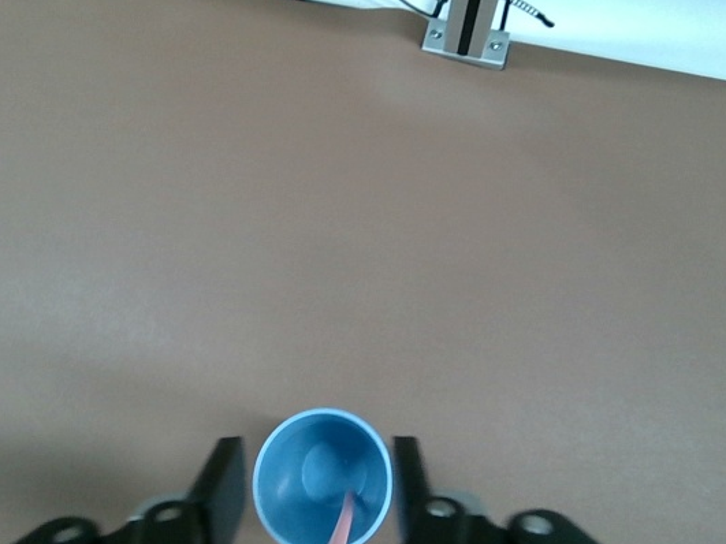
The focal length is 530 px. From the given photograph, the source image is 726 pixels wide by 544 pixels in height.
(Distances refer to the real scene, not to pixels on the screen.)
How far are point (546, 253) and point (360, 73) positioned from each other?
24.0 centimetres

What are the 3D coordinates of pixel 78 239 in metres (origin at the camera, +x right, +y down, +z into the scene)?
(-0.244, -0.028, 0.447)

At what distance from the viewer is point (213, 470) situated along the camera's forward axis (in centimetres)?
13.5

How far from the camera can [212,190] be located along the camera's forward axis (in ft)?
1.515

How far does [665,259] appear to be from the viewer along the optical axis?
1.435 feet

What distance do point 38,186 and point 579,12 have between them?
54.1 centimetres

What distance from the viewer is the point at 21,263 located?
1.443 feet

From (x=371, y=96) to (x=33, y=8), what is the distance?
0.367m

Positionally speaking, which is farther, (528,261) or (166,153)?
(166,153)

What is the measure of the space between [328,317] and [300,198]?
109 mm

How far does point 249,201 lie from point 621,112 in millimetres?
346

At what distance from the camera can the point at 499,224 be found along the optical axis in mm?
449

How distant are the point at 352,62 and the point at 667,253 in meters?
0.328

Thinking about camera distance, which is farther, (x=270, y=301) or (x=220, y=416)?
(x=270, y=301)

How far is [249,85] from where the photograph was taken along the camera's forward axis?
498 mm

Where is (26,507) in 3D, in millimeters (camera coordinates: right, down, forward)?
(-244, 171, 375)

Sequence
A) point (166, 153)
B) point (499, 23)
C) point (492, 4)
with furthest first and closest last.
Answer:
point (499, 23), point (166, 153), point (492, 4)

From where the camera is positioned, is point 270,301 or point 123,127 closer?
point 270,301

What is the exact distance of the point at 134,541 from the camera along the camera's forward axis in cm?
10.7

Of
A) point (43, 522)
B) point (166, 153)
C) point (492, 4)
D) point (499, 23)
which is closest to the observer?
point (43, 522)

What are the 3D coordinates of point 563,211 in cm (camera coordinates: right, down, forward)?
(17.1, -5.2, 45.2)

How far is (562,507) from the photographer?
0.376 metres

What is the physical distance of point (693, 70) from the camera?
500 millimetres
